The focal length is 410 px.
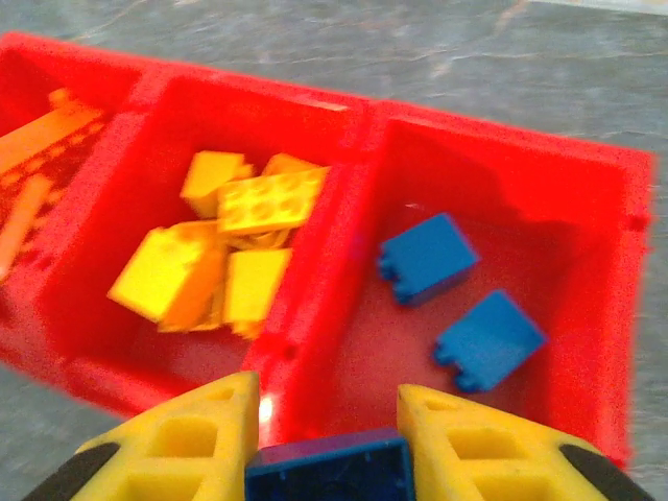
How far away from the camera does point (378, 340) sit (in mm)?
225

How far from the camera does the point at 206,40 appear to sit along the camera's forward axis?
1.123 ft

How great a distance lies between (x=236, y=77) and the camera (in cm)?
21.1

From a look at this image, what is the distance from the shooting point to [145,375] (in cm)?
20.7

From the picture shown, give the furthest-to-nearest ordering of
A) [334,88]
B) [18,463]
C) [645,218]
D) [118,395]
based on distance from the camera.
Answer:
1. [334,88]
2. [18,463]
3. [118,395]
4. [645,218]

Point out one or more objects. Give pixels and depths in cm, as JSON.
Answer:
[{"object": "blue brick", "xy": [326, 473], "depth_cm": 7.1}]

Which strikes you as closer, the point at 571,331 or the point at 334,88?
the point at 571,331

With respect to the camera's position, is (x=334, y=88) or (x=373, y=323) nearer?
(x=373, y=323)

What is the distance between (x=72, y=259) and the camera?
0.187 meters

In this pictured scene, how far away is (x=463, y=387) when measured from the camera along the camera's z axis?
0.186 meters

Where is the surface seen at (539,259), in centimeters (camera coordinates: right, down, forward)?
(11.4, 0.7, 23.0)

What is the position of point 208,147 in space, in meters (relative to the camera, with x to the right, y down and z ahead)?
(-0.082, -0.062, 0.256)

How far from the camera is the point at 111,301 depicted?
0.217 meters

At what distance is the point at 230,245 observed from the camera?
0.767 feet

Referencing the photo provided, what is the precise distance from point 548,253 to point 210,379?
8.02 inches

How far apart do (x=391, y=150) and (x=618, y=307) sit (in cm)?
11.5

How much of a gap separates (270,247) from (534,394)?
15.5 centimetres

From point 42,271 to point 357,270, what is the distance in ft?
0.476
